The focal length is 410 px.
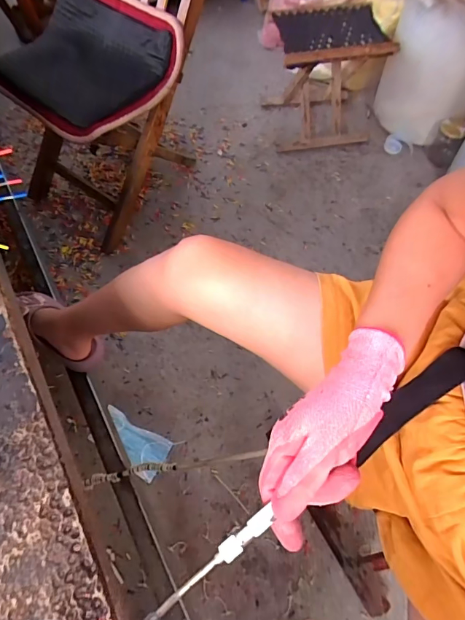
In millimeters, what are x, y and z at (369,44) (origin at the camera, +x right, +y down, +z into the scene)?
(356, -688, 1025)

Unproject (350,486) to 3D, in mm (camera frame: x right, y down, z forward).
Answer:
(82, 122, 290)

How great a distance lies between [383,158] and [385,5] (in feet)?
1.359

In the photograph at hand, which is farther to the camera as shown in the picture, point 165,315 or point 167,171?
point 167,171

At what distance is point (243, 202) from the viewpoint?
3.873 feet

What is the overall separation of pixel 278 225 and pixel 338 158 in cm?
32.9

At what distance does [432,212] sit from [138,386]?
0.747 m

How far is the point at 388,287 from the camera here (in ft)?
1.120

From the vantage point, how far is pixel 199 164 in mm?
1225

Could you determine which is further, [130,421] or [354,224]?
[354,224]

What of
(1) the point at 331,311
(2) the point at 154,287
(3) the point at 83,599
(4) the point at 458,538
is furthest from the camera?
(2) the point at 154,287

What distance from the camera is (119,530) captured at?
818 mm

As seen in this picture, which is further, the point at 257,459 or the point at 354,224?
the point at 354,224

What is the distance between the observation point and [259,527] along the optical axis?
0.976 feet

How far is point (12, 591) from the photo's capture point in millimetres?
314

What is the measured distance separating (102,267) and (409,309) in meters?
0.897

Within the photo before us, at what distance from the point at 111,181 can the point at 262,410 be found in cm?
79.6

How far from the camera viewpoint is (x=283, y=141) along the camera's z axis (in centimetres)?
125.9

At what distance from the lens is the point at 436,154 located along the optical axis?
125.8 cm

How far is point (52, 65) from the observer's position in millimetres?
921

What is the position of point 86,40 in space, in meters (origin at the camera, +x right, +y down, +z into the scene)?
(-0.345, -0.635, 0.918)

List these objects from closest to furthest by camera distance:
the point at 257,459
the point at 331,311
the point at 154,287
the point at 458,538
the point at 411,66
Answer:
the point at 458,538, the point at 331,311, the point at 154,287, the point at 257,459, the point at 411,66

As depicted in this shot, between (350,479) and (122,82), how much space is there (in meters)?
0.944
